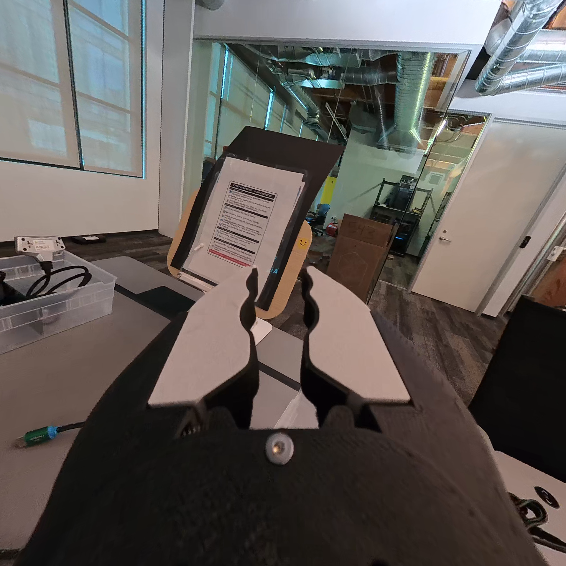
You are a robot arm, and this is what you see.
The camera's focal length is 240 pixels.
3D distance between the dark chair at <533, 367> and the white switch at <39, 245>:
126.1 centimetres
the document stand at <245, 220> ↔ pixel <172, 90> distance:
346.3 centimetres
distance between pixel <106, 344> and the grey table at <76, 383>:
10.5 centimetres
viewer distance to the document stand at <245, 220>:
54.1 centimetres
